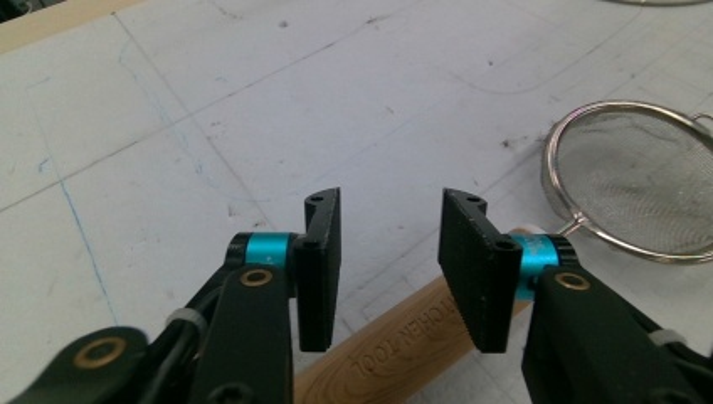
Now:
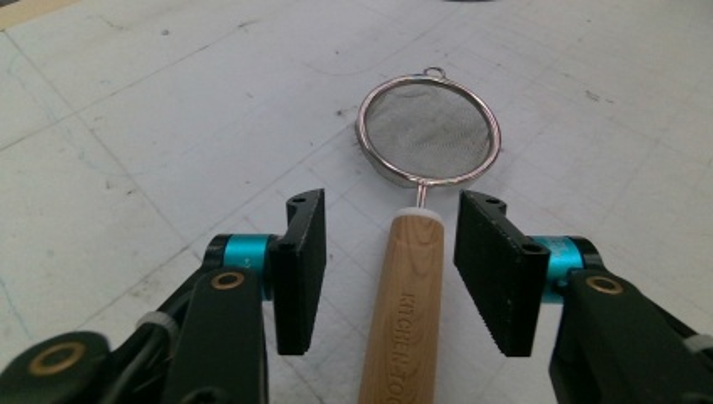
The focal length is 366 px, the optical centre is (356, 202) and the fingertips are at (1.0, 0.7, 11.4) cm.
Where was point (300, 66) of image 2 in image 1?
[447, 77]
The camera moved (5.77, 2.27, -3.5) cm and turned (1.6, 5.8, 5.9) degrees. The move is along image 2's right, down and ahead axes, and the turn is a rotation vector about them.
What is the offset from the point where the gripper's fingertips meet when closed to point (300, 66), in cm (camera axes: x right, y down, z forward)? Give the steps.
In image 1: (447, 77)
Lens distortion: small
Corrected for the turn = (447, 77) rotated by (-1.6, -5.8, -5.9) degrees = (396, 84)
Shift in x = 396 - 300 = 96 px
Pixels from centre = 396 - 356 = 40 px
Depth = (focal length × move right - pixels from centre × move ahead) / shift = (366 × 5.77 - 40 × (-3.5)) / 96 = (2111.82 - (-140)) / 96 = 2251.82 / 96 = 23.5 cm
Right of the camera = (x - centre x) × depth / focal length = (300 - 356) × 23.5 / 366 = -3.6 cm
Down from the camera = (y - centre y) × depth / focal length = (66 - 202) × 23.5 / 366 = -8.7 cm
Offset = (right, down, depth) - fingertips = (-3.6, -8.7, 23.5) - (1.0, 0.7, 11.4) = (-4.6, -9.4, 12.1) cm
Between the fingers? no
